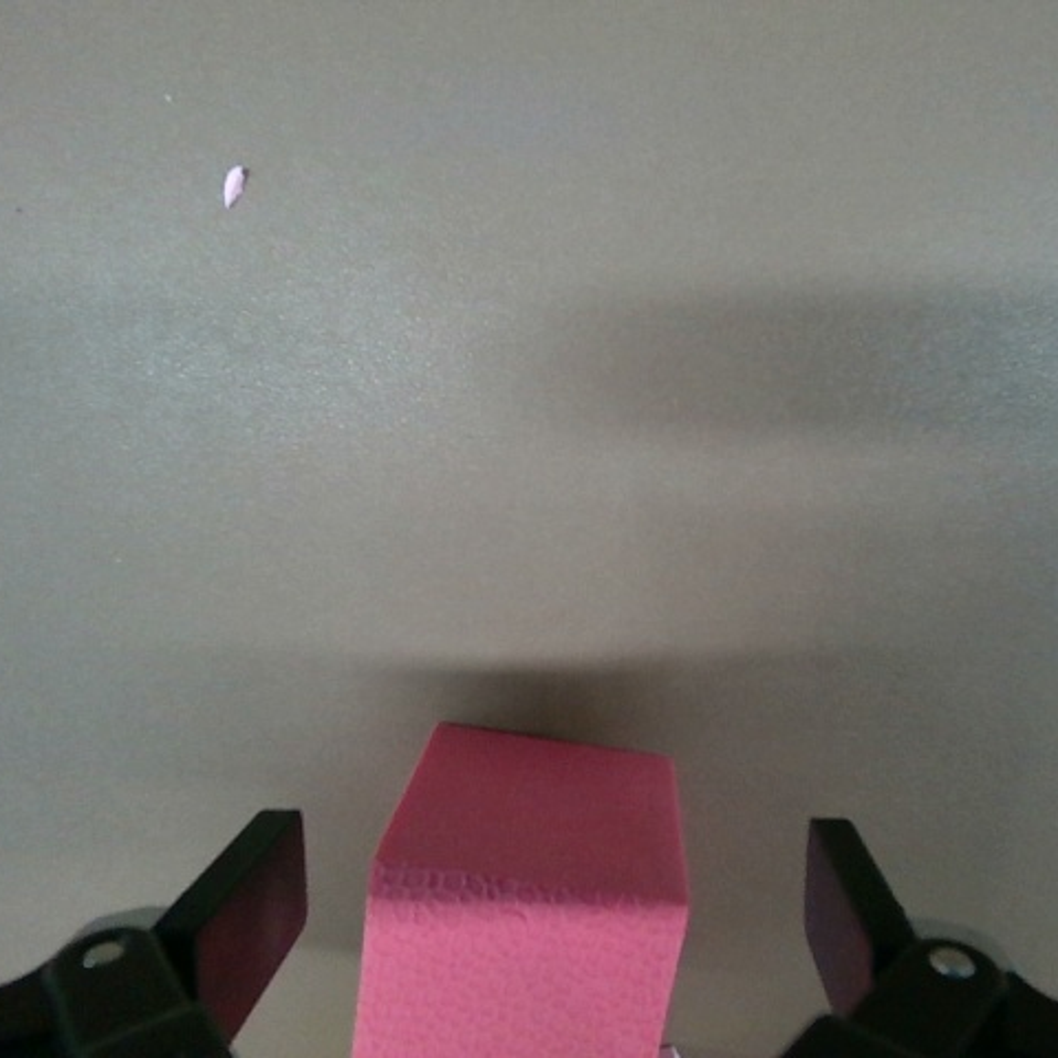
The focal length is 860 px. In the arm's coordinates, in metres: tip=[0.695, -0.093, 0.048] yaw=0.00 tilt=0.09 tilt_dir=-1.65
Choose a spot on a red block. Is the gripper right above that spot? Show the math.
Red block: pixel (527, 880)
Spot straight below the gripper: (557, 857)
Offset right in the image ≈ -0.005 m
Offset up in the image ≈ -0.001 m
Image right, in the arm's axes = (cos(yaw), sin(yaw)) = (cos(0.00), sin(0.00)) = (1.000, 0.000)
Image up, in the arm's axes = (-sin(yaw), cos(yaw)) = (0.000, 1.000)
Move = offset right × image right + offset up × image up = -0.005 × (1.000, 0.000) + (-0.001) × (0.000, 1.000) = (-0.005, -0.001) m
New position = tip + move = (0.695, -0.093) + (-0.005, -0.001) = (0.690, -0.094) m
Distance to move = √((-0.005)² + (-0.001)²) = 0.005 m
Lined up (within 0.02 m)? 0.005 < 0.02, so yes
